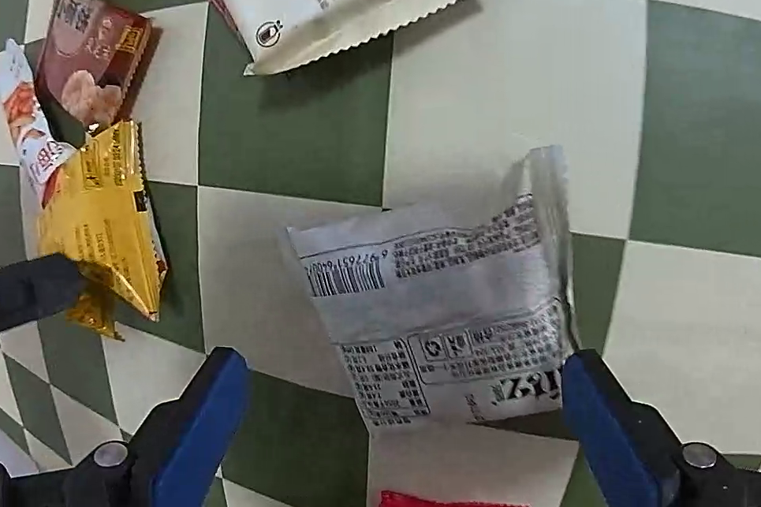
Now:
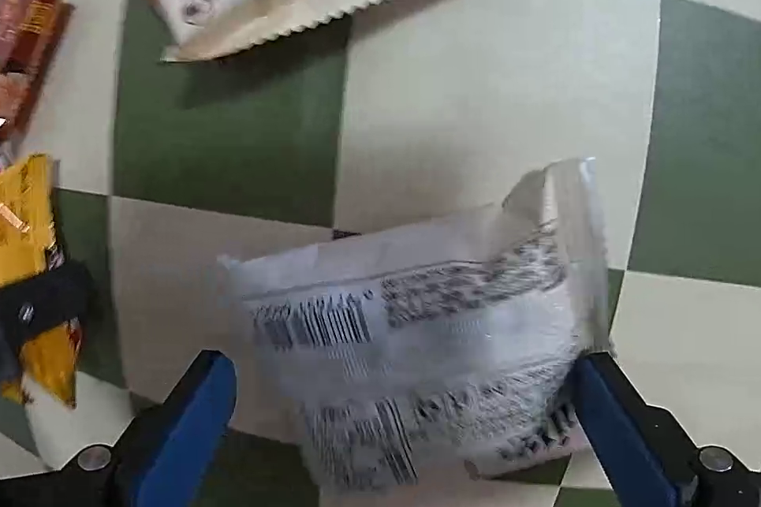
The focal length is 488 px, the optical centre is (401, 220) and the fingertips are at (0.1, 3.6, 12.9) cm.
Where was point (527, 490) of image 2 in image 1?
[548, 443]
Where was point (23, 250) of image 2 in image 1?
[120, 234]
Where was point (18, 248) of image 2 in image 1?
[115, 233]
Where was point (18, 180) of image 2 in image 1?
[112, 174]
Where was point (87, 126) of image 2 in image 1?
[177, 129]
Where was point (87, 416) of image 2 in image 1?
[161, 381]
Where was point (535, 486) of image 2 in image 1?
[555, 440]
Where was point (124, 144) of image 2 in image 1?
[208, 143]
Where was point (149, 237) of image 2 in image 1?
[231, 219]
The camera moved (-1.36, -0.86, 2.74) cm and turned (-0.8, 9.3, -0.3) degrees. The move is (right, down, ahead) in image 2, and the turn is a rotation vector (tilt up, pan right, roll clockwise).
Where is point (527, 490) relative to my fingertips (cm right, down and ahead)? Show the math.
In image 1: (548, 443)
Lens distortion: large, but it has little effect on this depth
With the camera's turn undone = (548, 443) rotated by (0.8, -9.3, 0.3) degrees = (463, 428)
Shift in x = 463 - 527 = -64 px
Pixels from centre = 463 - 401 = 62 px
Depth = (focal length · move right - pixels from centre · move ahead) / shift = (488 · (-1.36) - 62 · 2.74) / (-64) = (-663.68 - 169.88) / (-64) = -833.56 / (-64) = 13.0 cm
Right of the camera ≈ 3.9 cm
Down from the camera ≈ 8.3 cm
From the fingertips = (right, down, depth) - fingertips = (3.9, 8.3, 13.0) - (0.1, 3.6, 12.9) = (3.8, 4.7, 0.1) cm
Between the fingers? no
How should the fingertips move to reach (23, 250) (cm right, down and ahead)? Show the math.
In image 1: (120, 234)
Lens distortion: too large to triangulate
Depth by eye ≈ 14.0 cm
Right of the camera ≈ -14.0 cm
Down from the camera ≈ 1.1 cm
From the fingertips = (right, down, depth) - fingertips = (-14.0, 1.1, 14.0) - (0.1, 3.6, 12.9) = (-14.1, -2.5, 1.1) cm
Between the fingers? no
